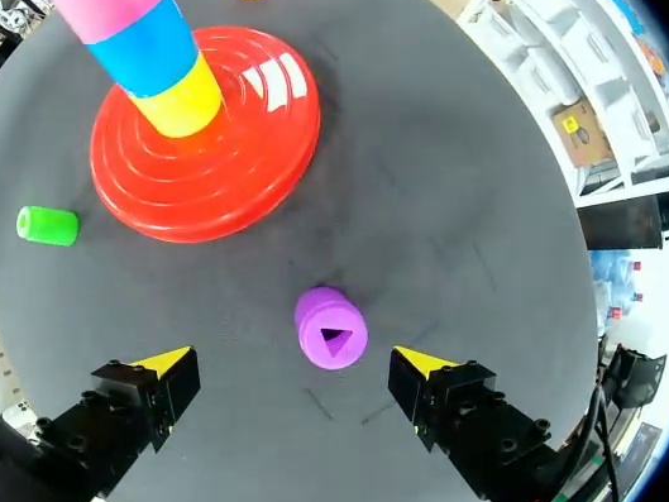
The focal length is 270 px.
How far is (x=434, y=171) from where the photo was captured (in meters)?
0.178

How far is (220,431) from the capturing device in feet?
0.487

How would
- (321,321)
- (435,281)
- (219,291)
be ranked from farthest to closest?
(435,281)
(219,291)
(321,321)

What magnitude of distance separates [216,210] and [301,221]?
5.2cm

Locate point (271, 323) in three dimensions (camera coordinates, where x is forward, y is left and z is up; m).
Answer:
(0.158, 0.039, -0.045)

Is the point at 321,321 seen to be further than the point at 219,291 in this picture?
No

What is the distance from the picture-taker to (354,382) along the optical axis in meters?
0.163

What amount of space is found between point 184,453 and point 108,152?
0.236m

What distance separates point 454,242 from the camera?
178mm

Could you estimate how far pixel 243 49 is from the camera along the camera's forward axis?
0.457 feet

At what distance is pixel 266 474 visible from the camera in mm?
150

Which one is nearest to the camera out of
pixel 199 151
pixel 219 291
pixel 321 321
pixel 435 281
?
pixel 321 321

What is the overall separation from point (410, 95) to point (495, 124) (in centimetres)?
8.7

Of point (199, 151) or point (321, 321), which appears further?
point (199, 151)

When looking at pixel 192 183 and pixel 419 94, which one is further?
pixel 419 94

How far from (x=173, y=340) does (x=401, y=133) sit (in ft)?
0.705

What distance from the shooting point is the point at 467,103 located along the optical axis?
18.7cm

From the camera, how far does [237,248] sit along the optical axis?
15.7 centimetres

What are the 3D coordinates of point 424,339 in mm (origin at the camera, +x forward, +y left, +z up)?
(173, -64, -61)

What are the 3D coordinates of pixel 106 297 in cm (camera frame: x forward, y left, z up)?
(14.1, 16.5, -3.4)

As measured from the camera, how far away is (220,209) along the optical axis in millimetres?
136

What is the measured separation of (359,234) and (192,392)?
129 mm

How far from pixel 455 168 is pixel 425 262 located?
76 mm
